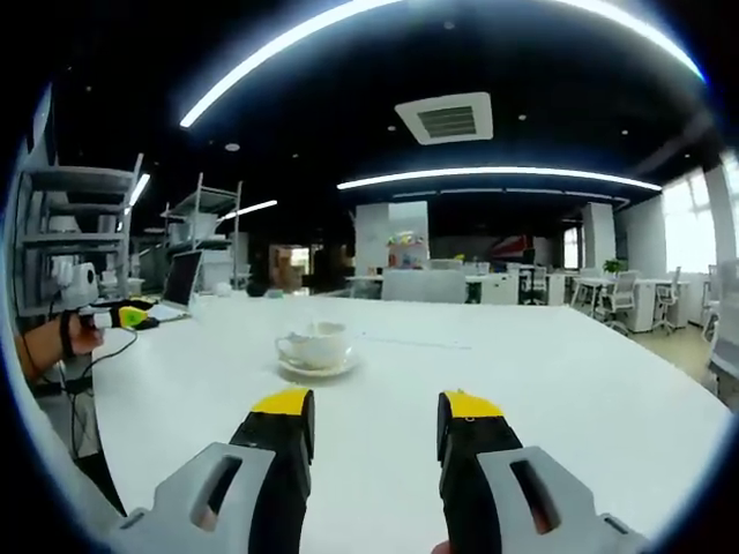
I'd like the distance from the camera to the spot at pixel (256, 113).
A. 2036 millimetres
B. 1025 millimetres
A.

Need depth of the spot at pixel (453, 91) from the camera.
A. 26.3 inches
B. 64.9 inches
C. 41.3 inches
B.

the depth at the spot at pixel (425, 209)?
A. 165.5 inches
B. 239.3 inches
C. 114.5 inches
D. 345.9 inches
A.

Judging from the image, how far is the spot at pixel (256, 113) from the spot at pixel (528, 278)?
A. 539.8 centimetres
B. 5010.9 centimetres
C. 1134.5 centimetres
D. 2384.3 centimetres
A.

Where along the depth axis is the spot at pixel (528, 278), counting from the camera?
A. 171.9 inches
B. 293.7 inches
A.

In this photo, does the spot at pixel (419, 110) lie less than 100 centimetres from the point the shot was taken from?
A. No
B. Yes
A.

